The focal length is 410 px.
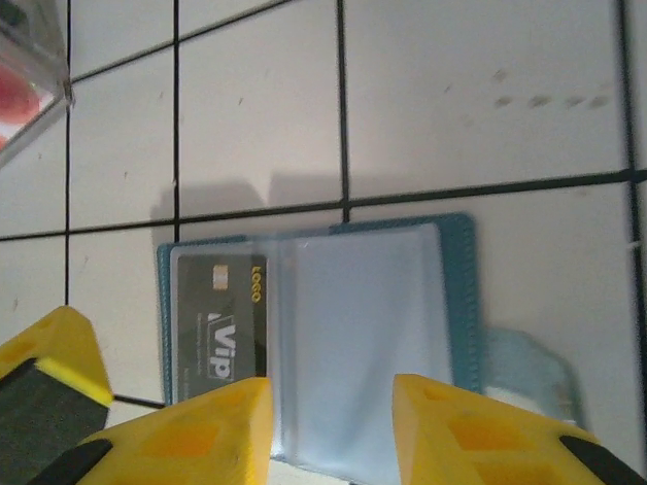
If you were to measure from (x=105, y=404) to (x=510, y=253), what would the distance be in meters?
0.15

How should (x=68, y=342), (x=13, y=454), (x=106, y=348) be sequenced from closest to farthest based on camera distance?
(x=13, y=454) < (x=68, y=342) < (x=106, y=348)

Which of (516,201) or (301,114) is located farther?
(301,114)

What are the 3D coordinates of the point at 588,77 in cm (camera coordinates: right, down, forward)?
(8.9, -5.5, 13.5)

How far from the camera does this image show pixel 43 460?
0.406 ft

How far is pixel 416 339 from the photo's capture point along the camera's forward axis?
0.489 ft

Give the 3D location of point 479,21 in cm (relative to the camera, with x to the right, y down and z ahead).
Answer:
(5.8, -8.3, 15.2)

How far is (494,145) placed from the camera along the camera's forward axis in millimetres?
148

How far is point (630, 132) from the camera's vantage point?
0.13 meters

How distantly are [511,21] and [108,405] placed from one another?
20.2 cm

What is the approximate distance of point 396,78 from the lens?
16.6 centimetres

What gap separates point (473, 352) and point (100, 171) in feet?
0.77

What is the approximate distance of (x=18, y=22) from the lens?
9.96 inches

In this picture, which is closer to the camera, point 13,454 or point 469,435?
point 469,435

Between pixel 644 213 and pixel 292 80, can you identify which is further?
pixel 292 80

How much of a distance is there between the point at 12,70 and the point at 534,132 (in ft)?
0.94

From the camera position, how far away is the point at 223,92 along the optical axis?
208mm

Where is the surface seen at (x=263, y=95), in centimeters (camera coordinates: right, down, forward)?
(-2.9, -7.1, 19.6)

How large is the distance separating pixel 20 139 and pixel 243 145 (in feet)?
0.64

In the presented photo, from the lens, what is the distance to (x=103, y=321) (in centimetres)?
24.4

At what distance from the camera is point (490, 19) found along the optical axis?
0.15 metres

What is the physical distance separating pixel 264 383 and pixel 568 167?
122 mm

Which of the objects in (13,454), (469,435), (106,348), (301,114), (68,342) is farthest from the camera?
(106,348)
